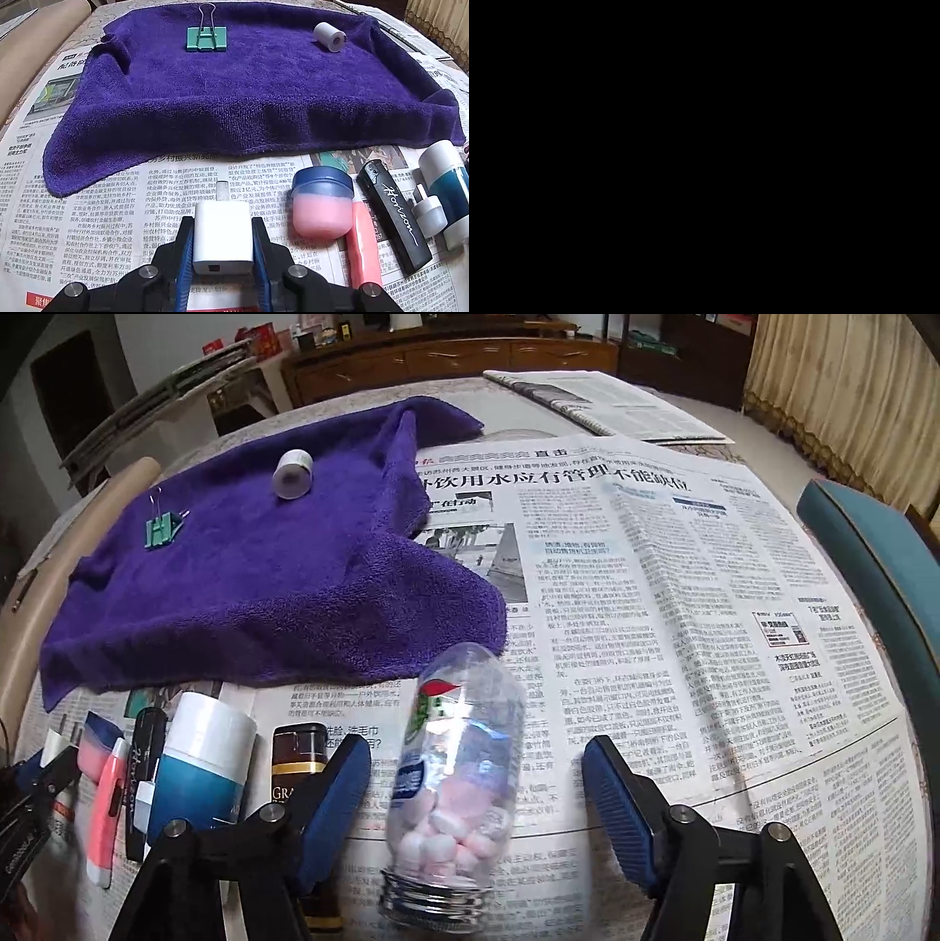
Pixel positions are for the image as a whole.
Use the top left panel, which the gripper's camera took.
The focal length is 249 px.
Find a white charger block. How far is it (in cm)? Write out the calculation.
Pixel: (223, 238)
Endpoints: (194, 228), (251, 228)
Apparent size = 251 - 194 = 57 px
True size ≈ 2.4 cm
Depth = focal length * true size / apparent size = 249 * 2.4 / 57 = 10.5 cm
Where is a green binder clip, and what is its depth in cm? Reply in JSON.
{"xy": [206, 39], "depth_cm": 23.6}
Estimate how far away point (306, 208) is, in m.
0.118
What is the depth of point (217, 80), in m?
0.204
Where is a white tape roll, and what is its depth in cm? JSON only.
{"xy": [329, 36], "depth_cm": 24.0}
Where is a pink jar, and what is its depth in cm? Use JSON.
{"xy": [323, 205], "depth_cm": 11.6}
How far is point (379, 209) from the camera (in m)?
0.130
